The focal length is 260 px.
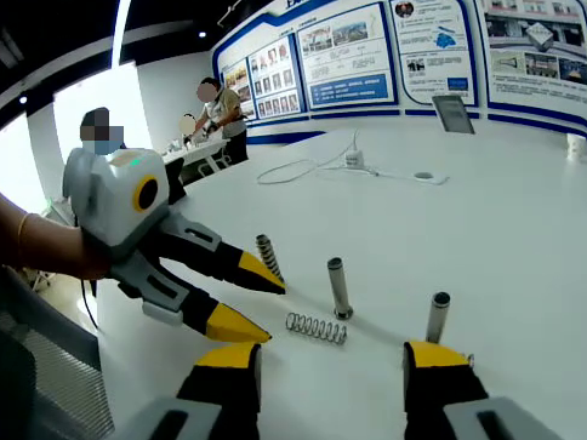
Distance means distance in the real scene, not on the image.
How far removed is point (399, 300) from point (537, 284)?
0.148 m

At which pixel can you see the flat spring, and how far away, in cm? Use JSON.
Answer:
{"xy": [313, 327], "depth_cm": 19.4}

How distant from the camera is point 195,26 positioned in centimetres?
325.1

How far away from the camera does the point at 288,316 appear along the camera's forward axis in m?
0.205

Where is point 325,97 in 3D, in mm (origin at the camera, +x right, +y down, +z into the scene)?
(331, -1416, 2687)

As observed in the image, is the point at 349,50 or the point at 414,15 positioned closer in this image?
the point at 414,15

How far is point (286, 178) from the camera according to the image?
2.024ft

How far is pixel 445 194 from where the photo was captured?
36.6cm

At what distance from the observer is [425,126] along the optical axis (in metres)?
1.968

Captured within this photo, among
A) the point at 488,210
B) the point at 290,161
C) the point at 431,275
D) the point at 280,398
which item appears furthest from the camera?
the point at 290,161

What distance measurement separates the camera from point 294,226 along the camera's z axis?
380 mm

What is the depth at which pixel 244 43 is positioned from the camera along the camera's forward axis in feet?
10.761

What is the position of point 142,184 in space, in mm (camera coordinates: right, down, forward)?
(-102, -23, 148)

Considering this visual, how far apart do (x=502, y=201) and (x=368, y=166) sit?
32.1 centimetres

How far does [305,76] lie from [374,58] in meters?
1.001

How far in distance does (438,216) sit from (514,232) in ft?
0.372

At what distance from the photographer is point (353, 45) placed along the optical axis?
2080mm

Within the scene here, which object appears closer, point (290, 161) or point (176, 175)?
point (176, 175)
